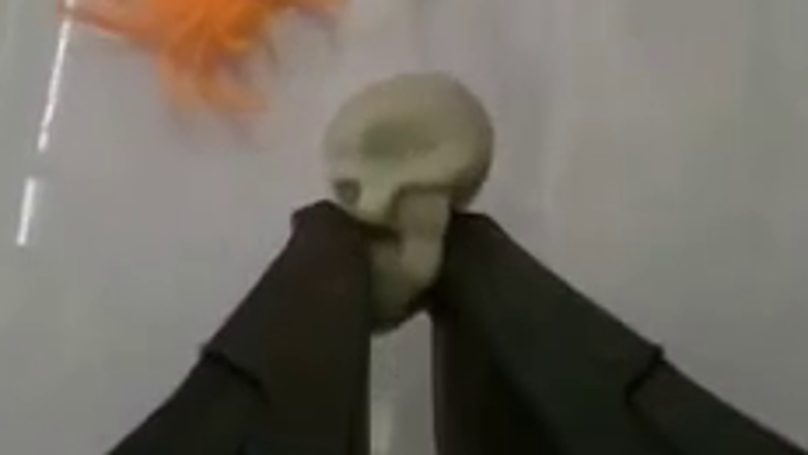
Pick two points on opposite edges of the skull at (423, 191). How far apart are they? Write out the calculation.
Actual size ≈ 1.4 cm
Opposite edges: (354, 215), (487, 170)
Size in pixels = √((487 - 354)² + (215 - 170)²) = 140 px
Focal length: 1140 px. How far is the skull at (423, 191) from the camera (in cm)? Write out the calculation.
Distance = focal length · actual size / size in pixels = 1140 · 1.4 / 140 = 11.4 cm
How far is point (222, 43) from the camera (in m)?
0.141
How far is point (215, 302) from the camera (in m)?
0.128
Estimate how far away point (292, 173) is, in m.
0.135
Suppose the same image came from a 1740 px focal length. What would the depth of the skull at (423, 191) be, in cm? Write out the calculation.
Distance = focal length · actual size / size in pixels = 1740 · 1.4 / 140 = 17.4 cm
